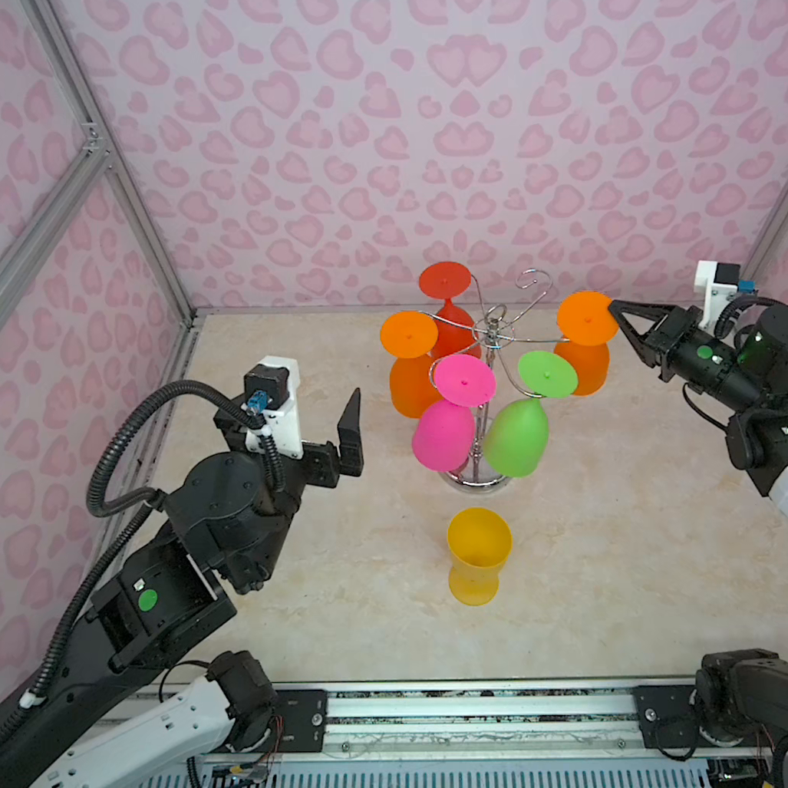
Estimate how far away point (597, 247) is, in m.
1.158
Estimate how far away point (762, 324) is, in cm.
54.7
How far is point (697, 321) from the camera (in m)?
0.626
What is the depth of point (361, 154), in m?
1.000
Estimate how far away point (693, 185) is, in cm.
105.0
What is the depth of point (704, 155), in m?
0.997
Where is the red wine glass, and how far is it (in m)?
(446, 281), 0.815 m
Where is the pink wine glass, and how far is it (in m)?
(443, 436), 0.767 m
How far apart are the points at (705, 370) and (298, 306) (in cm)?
87.9
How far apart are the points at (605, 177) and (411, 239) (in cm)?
37.8
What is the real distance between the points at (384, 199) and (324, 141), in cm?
14.9
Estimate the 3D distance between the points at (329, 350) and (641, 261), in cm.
66.2
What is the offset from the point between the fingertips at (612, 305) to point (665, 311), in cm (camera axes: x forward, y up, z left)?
-4.7, -1.0, -4.6
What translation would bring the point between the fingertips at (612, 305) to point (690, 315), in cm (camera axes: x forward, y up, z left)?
-8.9, -1.9, -5.6
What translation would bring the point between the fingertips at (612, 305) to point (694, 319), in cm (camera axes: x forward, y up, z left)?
-9.2, -2.3, -5.9
